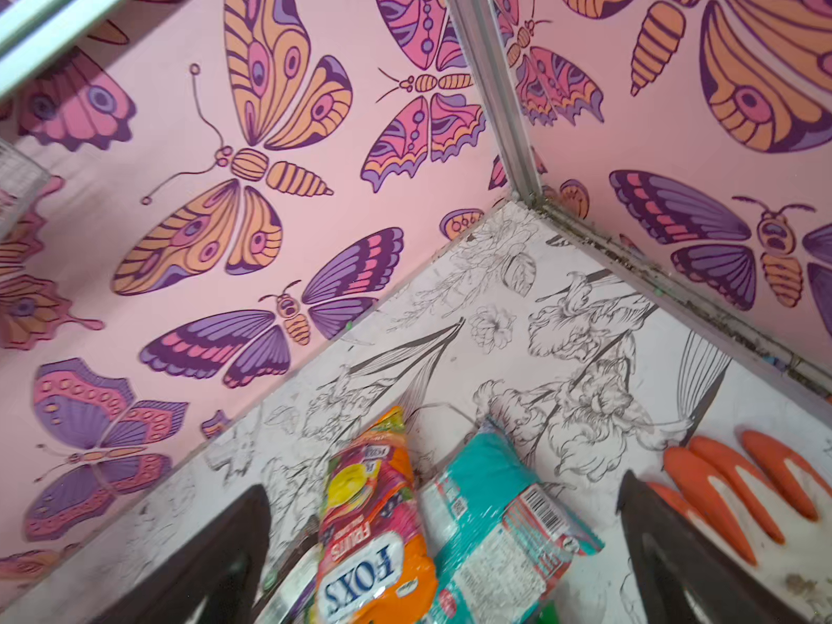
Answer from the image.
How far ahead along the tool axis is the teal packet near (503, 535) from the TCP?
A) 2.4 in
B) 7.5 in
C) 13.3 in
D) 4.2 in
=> D) 4.2 in
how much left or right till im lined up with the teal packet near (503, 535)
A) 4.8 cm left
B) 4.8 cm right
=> B) 4.8 cm right
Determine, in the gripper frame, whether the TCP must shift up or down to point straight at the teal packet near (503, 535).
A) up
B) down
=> B) down
